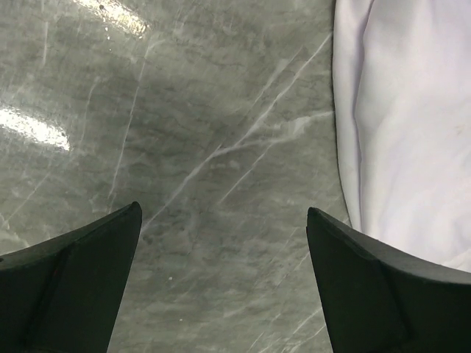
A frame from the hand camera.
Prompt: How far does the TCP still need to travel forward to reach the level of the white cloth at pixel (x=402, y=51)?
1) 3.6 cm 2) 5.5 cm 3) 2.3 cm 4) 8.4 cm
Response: 4

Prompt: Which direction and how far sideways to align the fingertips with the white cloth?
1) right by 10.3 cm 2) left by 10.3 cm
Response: 1

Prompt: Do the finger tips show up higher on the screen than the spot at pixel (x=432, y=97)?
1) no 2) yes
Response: 1

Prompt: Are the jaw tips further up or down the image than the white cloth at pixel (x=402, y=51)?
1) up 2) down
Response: 2

